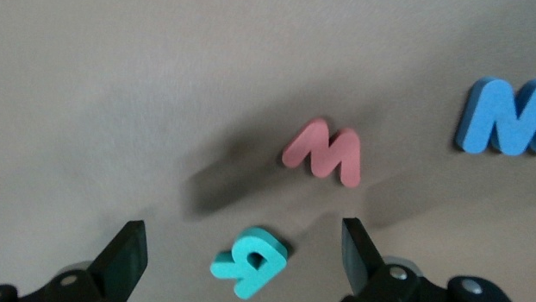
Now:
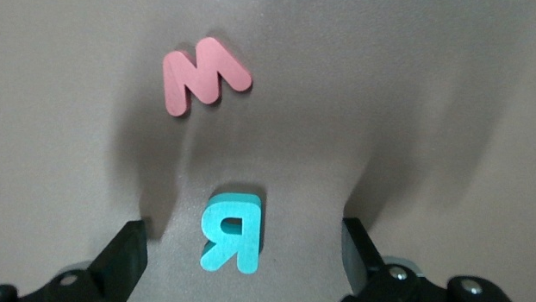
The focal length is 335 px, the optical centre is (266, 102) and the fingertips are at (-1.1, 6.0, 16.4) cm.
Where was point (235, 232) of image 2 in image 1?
[252, 263]
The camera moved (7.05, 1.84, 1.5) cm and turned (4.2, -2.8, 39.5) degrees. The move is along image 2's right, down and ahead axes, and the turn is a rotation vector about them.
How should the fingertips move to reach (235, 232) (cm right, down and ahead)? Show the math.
Match in image 1: (252, 263)
Lens distortion: small
With the camera's turn undone = (252, 263) rotated by (-4.2, 2.8, -39.5) degrees = (386, 259)
Shift in x = 386 - 235 = 151 px
Pixels from centre = 386 - 266 = 120 px
Depth = (focal length * move right - pixels from centre * move ahead) / shift = (335 * 7.05 - 120 * 1.5) / 151 = (2361.75 - 180) / 151 = 2181.75 / 151 = 14.4 cm
Right of the camera = (x - centre x) * depth / focal length = (235 - 266) * 14.4 / 335 = -1.3 cm
Down from the camera = (y - centre y) * depth / focal length = (232 - 102) * 14.4 / 335 = 5.6 cm
From the fingertips = (right, down, depth) - fingertips = (-1.3, 5.6, 14.4) - (-1.1, 6.0, 16.4) = (-0.2, -0.4, -2.0) cm
Between the fingers? yes
